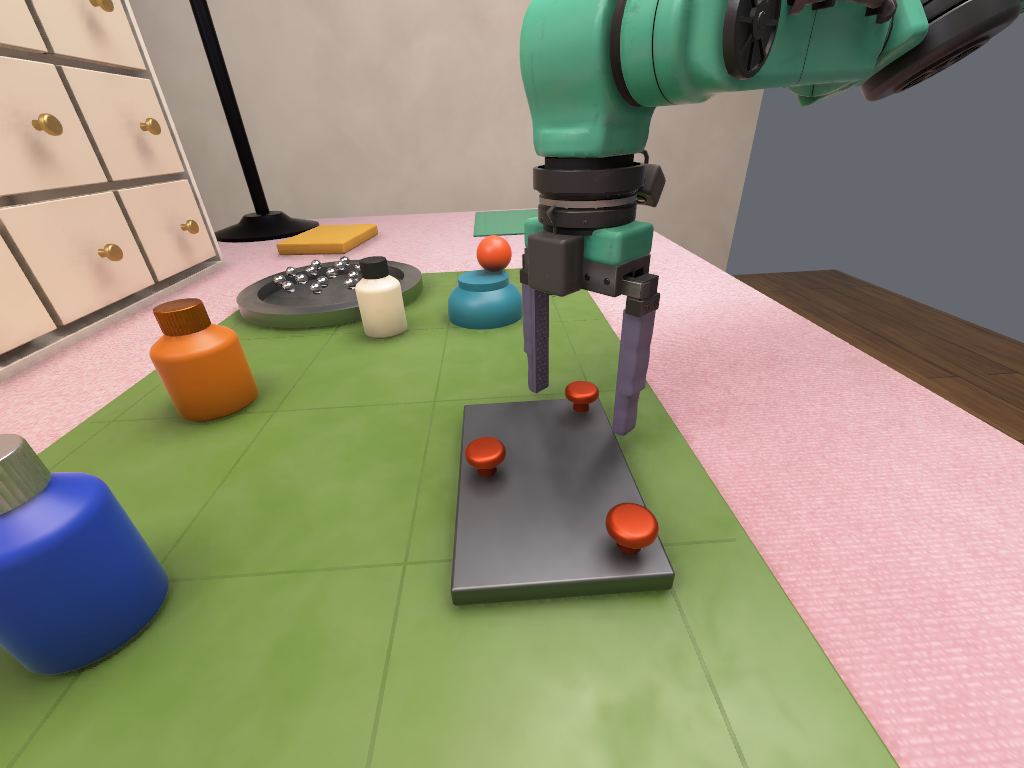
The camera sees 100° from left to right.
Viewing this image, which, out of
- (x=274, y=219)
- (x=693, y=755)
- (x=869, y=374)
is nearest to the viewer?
(x=693, y=755)

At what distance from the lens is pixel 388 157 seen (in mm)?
2220

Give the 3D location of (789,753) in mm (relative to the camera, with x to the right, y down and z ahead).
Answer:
(111, 148, 174)

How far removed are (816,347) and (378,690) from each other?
0.538 meters

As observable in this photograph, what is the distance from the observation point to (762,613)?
224 millimetres

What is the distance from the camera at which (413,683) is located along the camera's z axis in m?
0.201

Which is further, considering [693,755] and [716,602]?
[716,602]

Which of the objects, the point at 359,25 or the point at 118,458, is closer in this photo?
the point at 118,458

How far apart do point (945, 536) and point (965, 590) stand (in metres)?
0.041

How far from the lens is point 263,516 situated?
0.967ft

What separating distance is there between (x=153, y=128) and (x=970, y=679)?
1083 millimetres

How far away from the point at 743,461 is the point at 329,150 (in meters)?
2.486

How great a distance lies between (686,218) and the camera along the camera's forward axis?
2.454 meters

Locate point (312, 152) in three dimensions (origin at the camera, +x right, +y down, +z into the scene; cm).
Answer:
(-100.7, -116.8, 219.0)

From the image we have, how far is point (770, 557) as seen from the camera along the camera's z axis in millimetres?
260

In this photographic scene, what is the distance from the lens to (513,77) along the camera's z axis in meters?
2.081

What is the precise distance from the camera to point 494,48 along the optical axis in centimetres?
202.1

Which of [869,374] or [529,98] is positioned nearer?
[529,98]

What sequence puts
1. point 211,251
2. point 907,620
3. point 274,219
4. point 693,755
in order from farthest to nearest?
point 274,219 > point 211,251 > point 907,620 > point 693,755

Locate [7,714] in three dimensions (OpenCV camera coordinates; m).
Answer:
(-0.229, 0.150, 0.197)

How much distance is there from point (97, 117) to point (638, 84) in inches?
32.88

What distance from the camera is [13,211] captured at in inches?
20.43

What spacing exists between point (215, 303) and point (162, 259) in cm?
14.6
